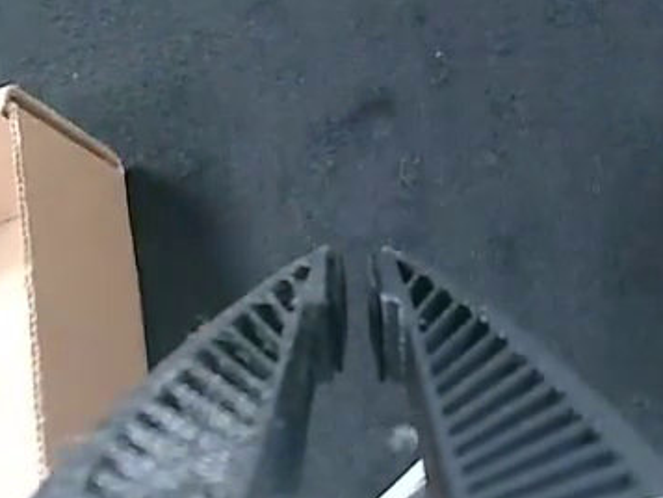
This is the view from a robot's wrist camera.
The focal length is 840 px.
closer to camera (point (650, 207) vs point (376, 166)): point (650, 207)
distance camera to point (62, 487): 0.091 meters
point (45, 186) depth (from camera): 0.218 meters
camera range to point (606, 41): 0.215 meters
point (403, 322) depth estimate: 0.115 meters
